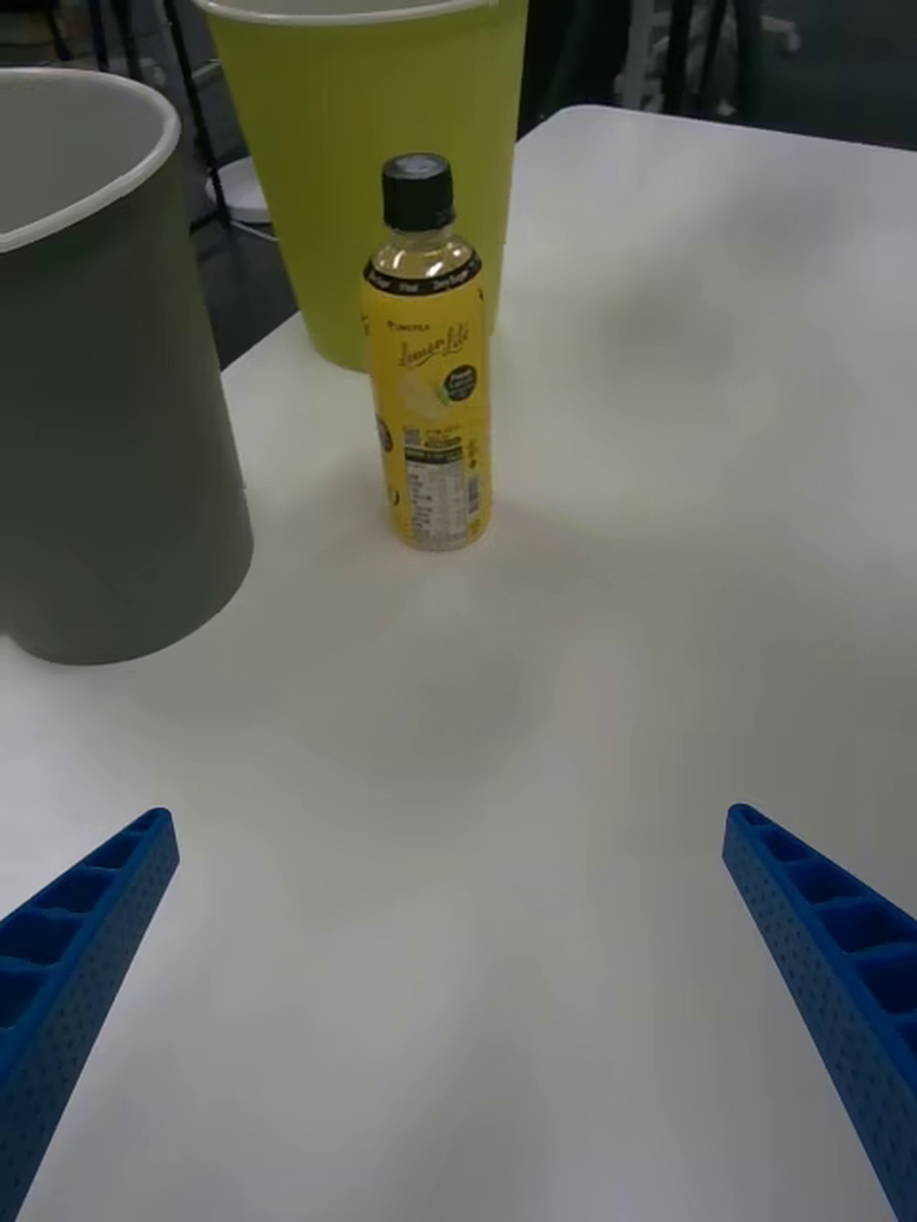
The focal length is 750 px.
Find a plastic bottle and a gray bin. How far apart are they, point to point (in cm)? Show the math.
Plastic bottle: at (430, 365), depth ~ 35.2 cm
Gray bin: at (94, 384), depth ~ 29.3 cm
Difference in the image plane ~ 13.3 cm
Depth difference = 35.2 - 29.3 = 5.9 cm
Distance = sqrt(difference in the image plane**2 + depth difference**2) = sqrt(13.3**2 + 5.9**2) = 14.5 cm
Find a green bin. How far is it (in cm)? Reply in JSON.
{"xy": [365, 170], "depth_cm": 44.8}
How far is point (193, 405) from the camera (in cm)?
34.9
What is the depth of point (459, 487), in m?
0.41
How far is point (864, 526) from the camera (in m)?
0.46
